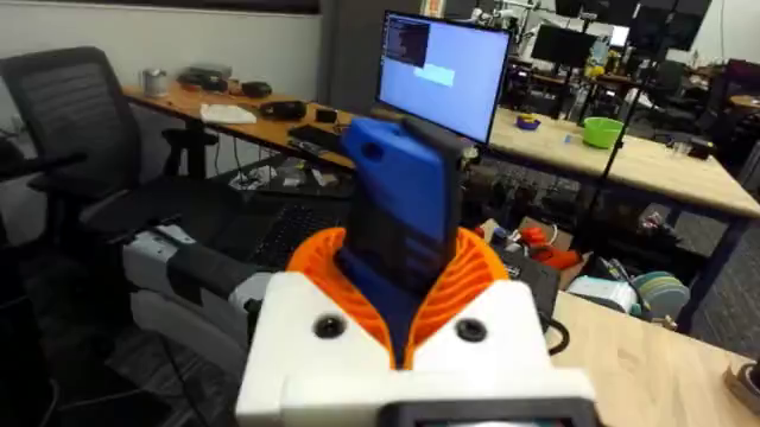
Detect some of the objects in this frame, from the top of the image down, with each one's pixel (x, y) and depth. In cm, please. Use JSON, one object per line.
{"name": "computer monitor", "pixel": [619, 37], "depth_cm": 505.2}
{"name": "computer monitor", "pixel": [553, 44], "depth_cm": 475.0}
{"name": "computer monitor", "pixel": [445, 74], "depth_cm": 149.0}
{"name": "metal cup", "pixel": [154, 82], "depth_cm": 182.1}
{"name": "black office chair", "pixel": [68, 100], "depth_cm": 147.1}
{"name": "black office chair", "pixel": [670, 112], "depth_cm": 541.4}
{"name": "black office chair", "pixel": [713, 113], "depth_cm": 528.5}
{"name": "white paper", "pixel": [227, 114], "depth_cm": 177.9}
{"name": "green bowl", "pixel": [602, 133], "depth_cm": 233.9}
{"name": "black keyboard", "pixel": [295, 223], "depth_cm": 92.3}

